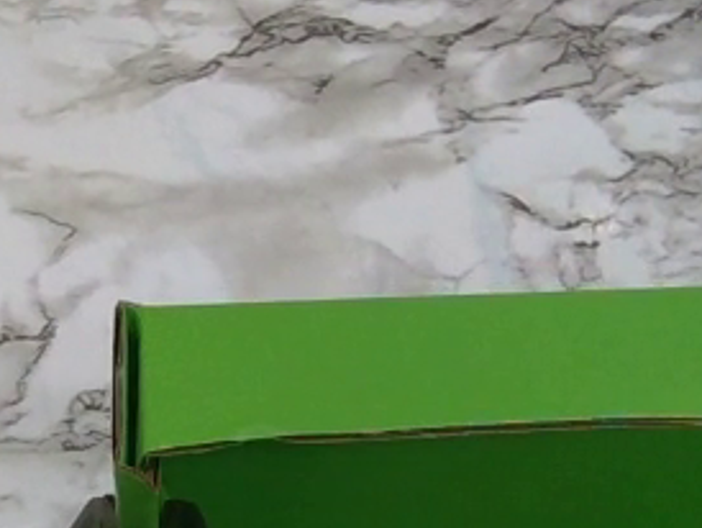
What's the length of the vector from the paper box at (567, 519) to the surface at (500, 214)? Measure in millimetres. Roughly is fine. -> 125 millimeters
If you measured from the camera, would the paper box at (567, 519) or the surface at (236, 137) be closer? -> the paper box at (567, 519)
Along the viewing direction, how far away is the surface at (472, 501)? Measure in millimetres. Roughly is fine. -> 166 millimeters
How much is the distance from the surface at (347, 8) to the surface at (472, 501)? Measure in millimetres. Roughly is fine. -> 183 millimeters
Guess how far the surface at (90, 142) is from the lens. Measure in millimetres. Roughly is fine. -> 271 millimeters
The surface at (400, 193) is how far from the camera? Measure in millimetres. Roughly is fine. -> 284 millimeters
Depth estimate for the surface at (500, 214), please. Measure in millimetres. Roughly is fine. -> 287 millimeters
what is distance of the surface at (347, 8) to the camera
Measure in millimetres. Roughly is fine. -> 308 millimeters
